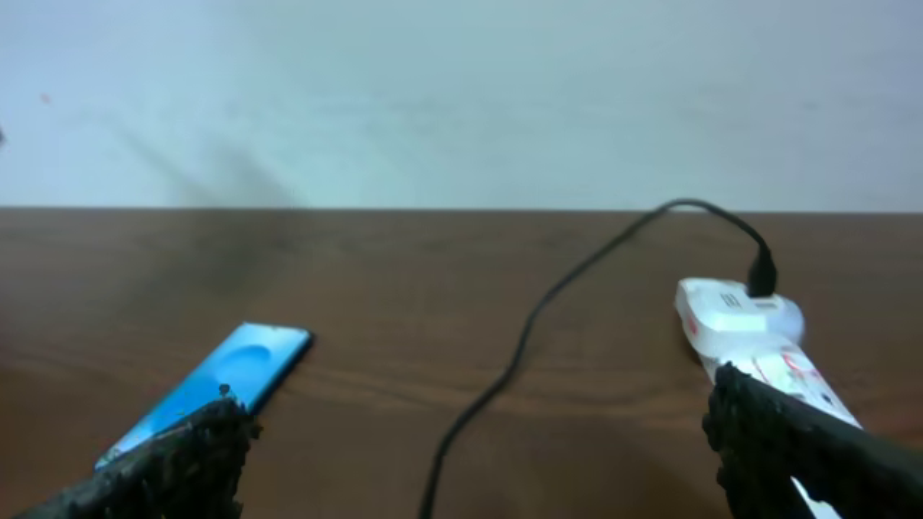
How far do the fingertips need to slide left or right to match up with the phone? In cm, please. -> 16.4 cm to the left
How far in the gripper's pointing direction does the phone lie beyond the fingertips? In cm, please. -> approximately 22.3 cm
